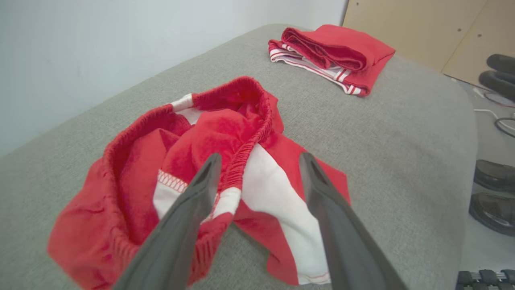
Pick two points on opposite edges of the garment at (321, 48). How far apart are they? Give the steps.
True size ≈ 17.9 cm
Opposite edges: (283, 32), (379, 73)
Apparent size = √((379 − 283)² + (73 − 32)²) = 104 px
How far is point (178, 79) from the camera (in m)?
0.311
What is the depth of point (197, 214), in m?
0.076
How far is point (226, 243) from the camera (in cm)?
15.5
